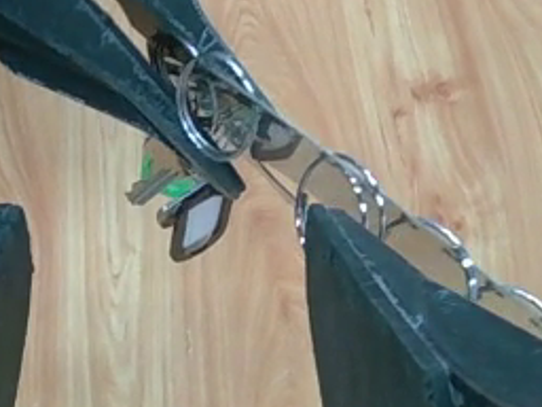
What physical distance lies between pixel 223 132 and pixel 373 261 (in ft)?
0.324

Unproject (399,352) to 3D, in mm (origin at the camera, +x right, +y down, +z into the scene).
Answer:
(13, 15, 95)

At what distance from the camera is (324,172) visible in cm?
19.4

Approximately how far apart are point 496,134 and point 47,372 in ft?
0.997

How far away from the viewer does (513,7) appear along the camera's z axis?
620 mm

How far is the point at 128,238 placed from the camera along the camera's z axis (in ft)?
1.634

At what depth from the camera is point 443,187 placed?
551mm

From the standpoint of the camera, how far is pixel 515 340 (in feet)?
0.313

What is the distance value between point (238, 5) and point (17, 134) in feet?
0.548

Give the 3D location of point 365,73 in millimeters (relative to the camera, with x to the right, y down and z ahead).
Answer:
(58, -82, 575)

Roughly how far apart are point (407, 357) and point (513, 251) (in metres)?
0.468

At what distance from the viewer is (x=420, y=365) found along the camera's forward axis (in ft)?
0.289

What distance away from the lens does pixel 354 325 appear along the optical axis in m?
0.116

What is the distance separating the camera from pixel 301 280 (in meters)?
0.509

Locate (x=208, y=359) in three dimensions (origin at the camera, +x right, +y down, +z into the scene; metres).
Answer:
(-0.034, 0.080, 0.480)

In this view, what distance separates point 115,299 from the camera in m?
0.482

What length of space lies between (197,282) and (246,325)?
0.034m
